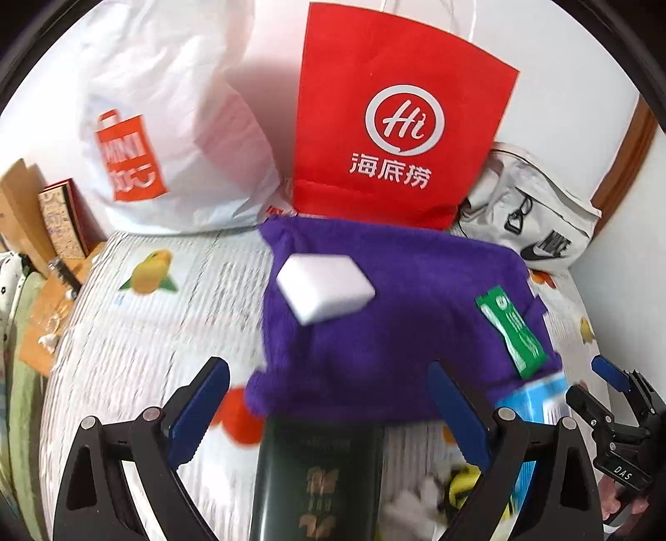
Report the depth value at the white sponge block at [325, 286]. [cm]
The depth is 20.5 cm.
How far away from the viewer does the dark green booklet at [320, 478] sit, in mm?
Somewhere near 121 mm.
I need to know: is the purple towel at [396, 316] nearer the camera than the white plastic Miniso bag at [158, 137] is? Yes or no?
no
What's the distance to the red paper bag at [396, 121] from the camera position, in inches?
Around 8.5 in.
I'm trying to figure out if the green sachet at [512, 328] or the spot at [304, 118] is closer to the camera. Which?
I'd say the spot at [304, 118].
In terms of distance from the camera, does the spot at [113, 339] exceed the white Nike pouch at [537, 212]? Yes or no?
no
